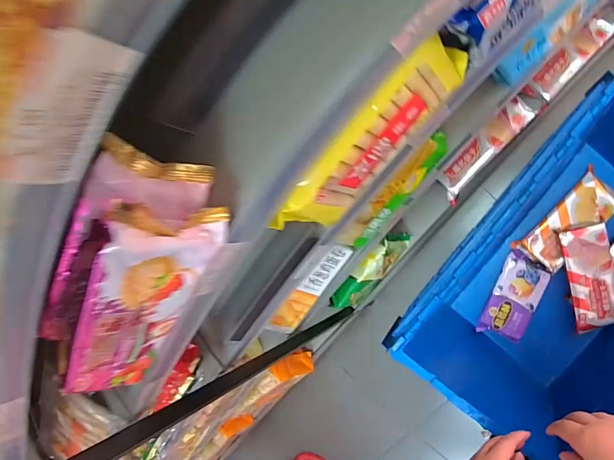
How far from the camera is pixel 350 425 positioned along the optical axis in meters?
1.042

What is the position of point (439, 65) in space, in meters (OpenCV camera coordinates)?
(0.109, -0.145, 0.329)

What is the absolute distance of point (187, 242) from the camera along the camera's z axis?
27.0 centimetres

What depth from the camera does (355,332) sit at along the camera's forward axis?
1022 millimetres

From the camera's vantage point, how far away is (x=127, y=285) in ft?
0.812

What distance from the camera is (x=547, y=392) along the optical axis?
81.0cm

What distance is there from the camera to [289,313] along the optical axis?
661 millimetres

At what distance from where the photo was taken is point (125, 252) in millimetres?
231

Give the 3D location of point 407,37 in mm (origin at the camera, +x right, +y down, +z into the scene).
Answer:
(56, -120, 233)

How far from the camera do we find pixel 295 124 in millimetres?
257

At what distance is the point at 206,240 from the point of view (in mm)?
280

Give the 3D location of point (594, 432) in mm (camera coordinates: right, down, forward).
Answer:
(246, 194, 279)
